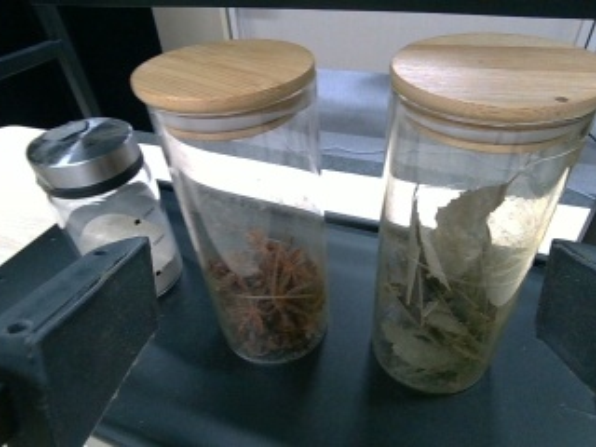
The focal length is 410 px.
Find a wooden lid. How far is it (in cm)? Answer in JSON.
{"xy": [226, 75], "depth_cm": 14.0}
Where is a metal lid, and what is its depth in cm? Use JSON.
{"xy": [86, 153], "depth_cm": 20.6}
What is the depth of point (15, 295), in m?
0.278
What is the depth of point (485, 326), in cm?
17.6
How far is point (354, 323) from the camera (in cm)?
24.7
